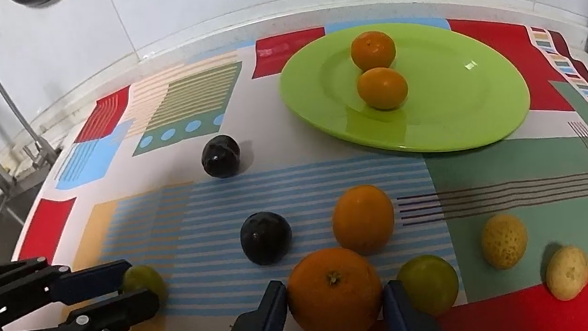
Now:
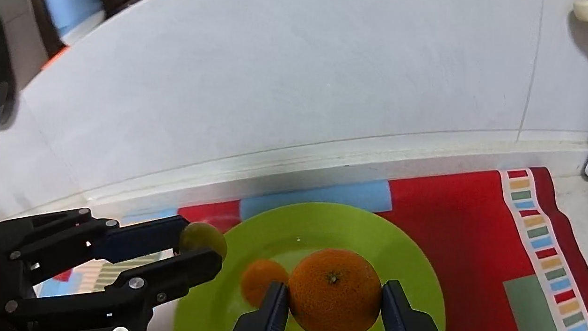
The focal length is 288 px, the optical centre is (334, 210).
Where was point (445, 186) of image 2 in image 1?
[487, 27]
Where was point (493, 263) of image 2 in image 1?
[537, 70]
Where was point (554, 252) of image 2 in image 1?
[578, 76]
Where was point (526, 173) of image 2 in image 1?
[544, 30]
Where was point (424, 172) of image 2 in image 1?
[470, 17]
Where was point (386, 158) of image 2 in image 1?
[443, 1]
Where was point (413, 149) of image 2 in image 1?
out of view
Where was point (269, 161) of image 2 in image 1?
out of view
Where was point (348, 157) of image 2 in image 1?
out of view
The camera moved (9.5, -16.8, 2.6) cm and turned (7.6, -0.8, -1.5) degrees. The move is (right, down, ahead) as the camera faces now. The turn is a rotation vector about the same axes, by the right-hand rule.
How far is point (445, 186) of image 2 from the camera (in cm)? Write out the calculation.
Match in image 1: (487, 27)
Lens distortion: too large to triangulate
Estimated depth ~ 27.9 cm
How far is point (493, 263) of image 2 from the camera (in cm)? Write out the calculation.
Match in image 1: (537, 70)
Lens distortion: too large to triangulate
Estimated depth ~ 22.9 cm
